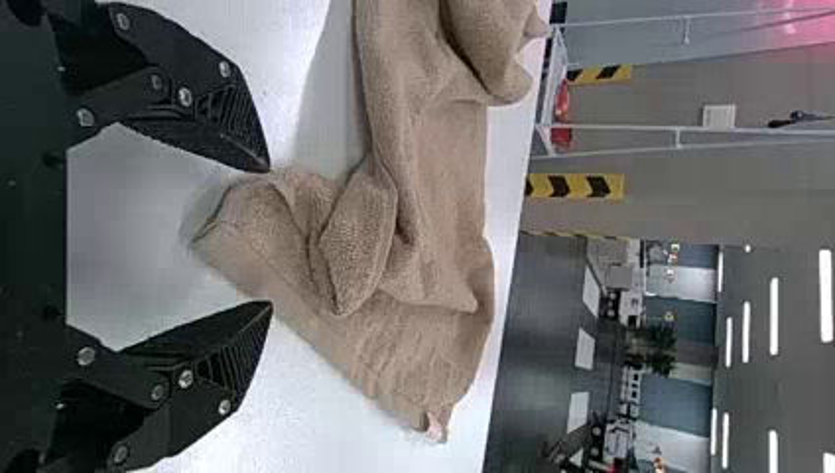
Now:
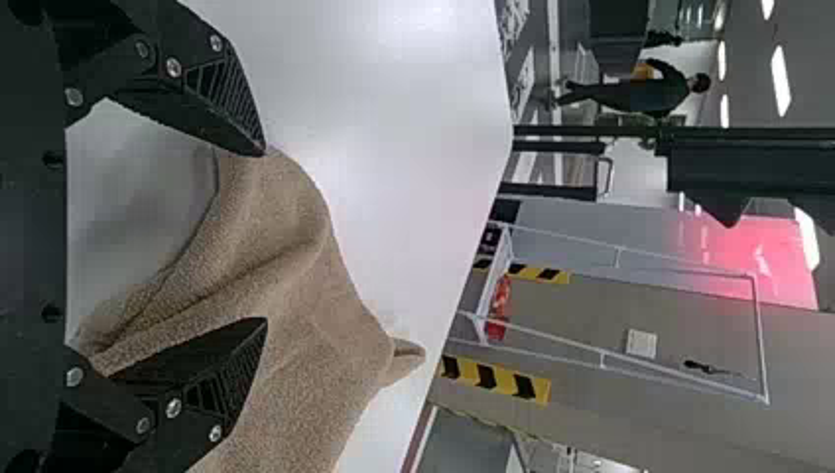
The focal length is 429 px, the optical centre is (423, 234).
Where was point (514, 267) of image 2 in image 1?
[571, 74]
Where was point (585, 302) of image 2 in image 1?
[652, 90]
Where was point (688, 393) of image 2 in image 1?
[771, 152]
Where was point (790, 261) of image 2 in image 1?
out of view
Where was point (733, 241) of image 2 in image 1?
out of view
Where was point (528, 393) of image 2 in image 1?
[603, 190]
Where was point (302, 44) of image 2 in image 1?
out of view
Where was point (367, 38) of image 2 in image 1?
out of view
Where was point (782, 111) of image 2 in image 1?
out of view
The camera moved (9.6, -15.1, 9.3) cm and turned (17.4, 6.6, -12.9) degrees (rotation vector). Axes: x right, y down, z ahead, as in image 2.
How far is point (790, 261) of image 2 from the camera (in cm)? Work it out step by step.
In image 1: out of view, so can't triangulate
Estimated depth ≈ 209.8 cm
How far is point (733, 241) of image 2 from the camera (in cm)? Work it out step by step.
In image 1: out of view, so can't triangulate
Estimated depth ≈ 222.9 cm
